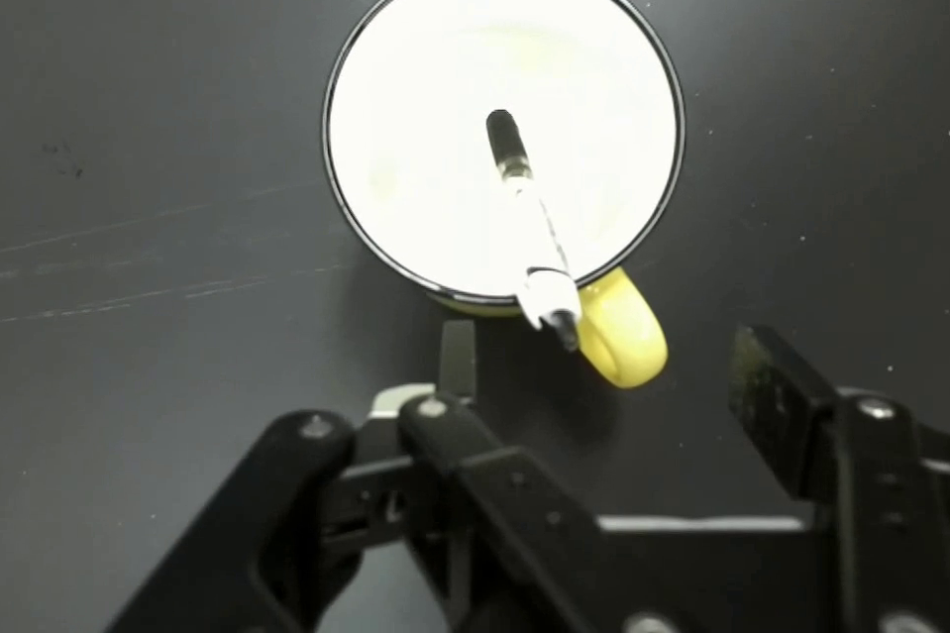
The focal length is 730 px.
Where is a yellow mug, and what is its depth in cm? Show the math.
Location: (501, 32)
Edges: (324, 151), (675, 180)
Apparent span = sqrt((675 - 324)^2 + (180 - 151)^2) = 352 px
Real span ≈ 9.1 cm
Depth = focal length * real span / apparent span = 730 * 9.1 / 352 = 18.9 cm
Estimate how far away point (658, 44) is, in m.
0.191
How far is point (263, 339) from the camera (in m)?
0.268
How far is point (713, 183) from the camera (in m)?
0.275
